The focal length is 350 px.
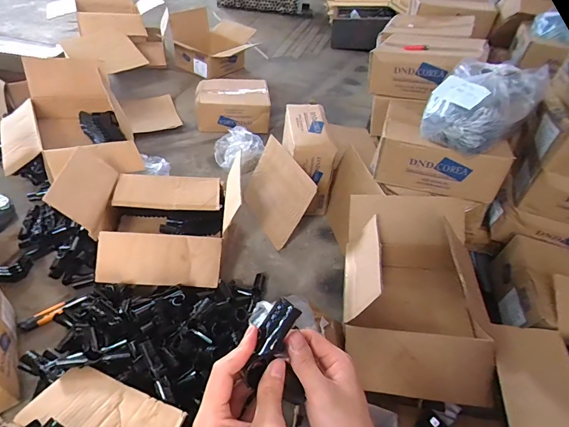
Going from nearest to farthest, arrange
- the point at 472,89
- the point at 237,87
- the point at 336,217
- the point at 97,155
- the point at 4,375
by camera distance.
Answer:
the point at 4,375 → the point at 472,89 → the point at 97,155 → the point at 336,217 → the point at 237,87

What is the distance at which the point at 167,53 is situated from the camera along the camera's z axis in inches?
86.47

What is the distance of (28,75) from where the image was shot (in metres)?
1.290

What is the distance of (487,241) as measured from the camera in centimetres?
102.4

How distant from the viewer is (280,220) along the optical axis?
1.139 meters

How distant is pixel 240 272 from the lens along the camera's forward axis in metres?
1.062

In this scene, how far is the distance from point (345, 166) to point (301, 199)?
22.7cm

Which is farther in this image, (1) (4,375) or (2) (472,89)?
(2) (472,89)

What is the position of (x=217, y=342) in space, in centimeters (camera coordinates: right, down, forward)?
(-14.7, 28.1, 76.8)

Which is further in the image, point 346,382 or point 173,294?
point 173,294

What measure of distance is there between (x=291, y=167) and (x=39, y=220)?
2.608 feet

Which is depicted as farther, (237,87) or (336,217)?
(237,87)

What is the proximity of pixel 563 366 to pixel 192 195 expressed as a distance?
39.63 inches

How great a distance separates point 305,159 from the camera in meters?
1.116

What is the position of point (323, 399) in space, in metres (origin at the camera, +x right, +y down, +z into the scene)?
(0.035, 0.166, 0.314)

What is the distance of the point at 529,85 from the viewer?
0.839 m

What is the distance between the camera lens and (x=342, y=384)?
32.9 cm

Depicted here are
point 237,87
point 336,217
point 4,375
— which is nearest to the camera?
point 4,375

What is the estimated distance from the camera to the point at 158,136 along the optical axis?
158.8 cm

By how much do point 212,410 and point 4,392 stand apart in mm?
628

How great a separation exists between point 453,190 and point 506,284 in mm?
285

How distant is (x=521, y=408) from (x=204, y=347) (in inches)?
23.79

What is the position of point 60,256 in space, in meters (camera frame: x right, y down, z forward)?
(-0.623, 0.119, 0.980)
